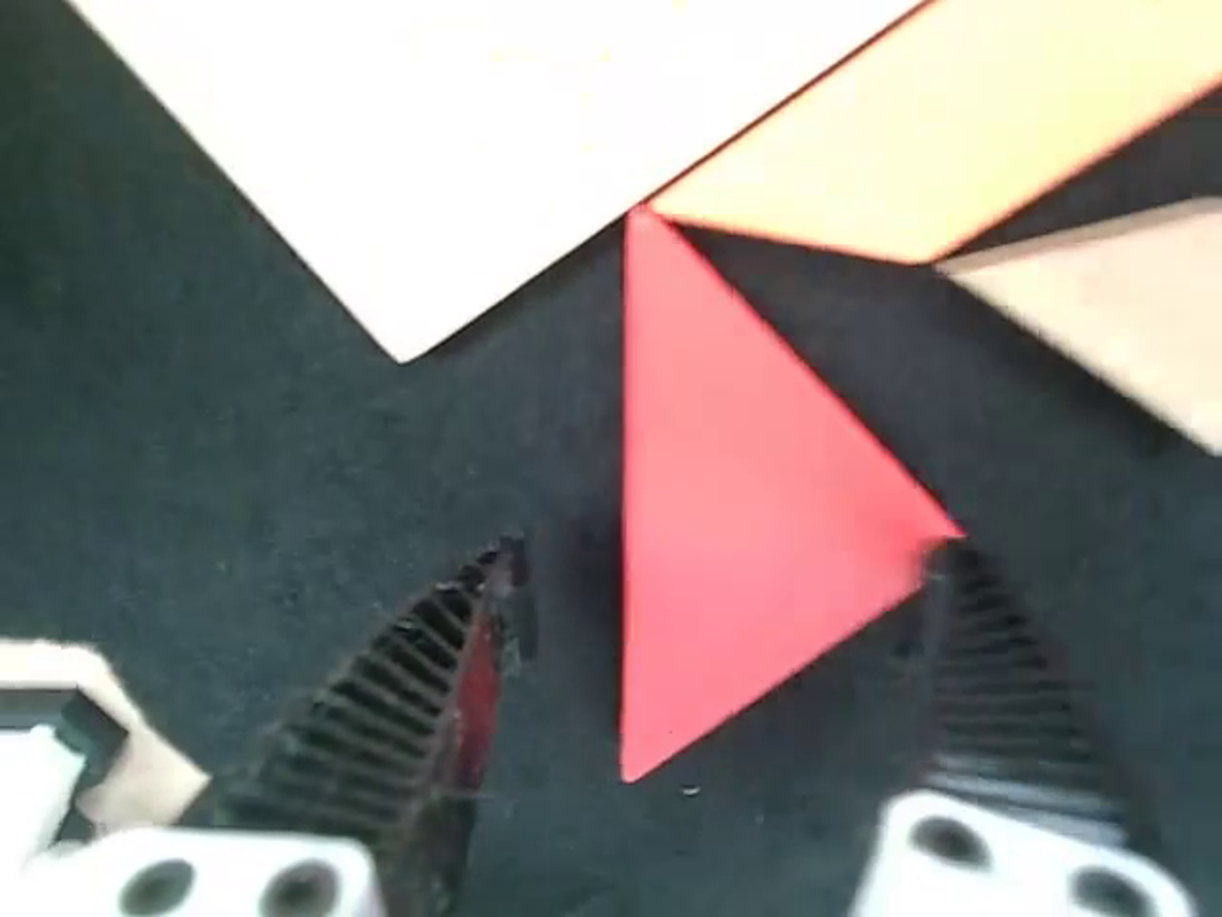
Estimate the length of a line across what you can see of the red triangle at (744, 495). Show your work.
Physical size ≈ 4.4 cm
Edges: (625, 494), (930, 497)
Size in the image = √((930 - 625)² + (497 - 494)²) = 305 px
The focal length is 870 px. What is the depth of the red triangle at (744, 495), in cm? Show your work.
Depth = focal length · physical size / size in the image = 870 · 4.4 / 305 = 12.6 cm
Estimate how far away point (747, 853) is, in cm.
16.1
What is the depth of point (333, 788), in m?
0.08
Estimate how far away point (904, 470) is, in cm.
12.6
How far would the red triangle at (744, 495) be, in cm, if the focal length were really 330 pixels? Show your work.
Depth = focal length · physical size / size in the image = 330 · 4.4 / 305 = 4.8 cm
